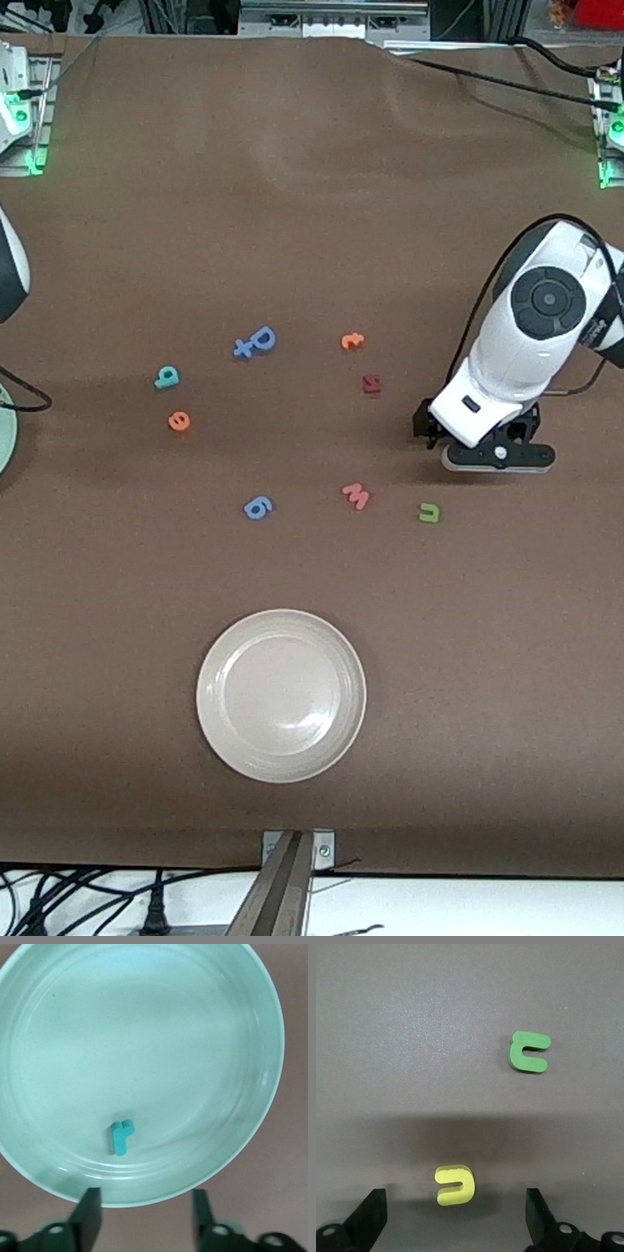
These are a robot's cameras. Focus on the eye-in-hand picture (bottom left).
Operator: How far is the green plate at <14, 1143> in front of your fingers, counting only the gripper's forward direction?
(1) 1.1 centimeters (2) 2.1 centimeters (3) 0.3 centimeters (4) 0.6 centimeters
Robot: (2)
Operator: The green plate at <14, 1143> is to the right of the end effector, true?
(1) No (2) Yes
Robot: (1)
